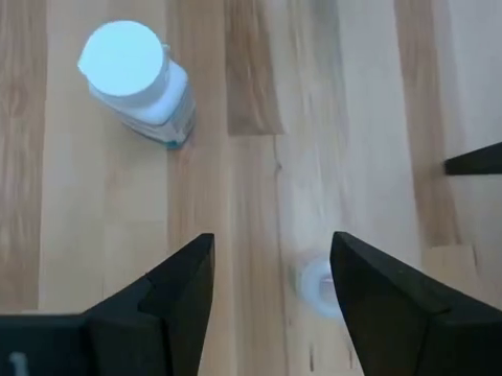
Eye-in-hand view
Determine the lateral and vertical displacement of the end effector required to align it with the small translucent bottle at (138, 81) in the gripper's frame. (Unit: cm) left by 6.0, up by 4.7
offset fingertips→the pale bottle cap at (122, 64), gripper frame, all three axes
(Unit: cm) left by 6.8, up by 5.5, forward by 7.7
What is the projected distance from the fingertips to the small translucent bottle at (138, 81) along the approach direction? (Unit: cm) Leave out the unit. 7.3
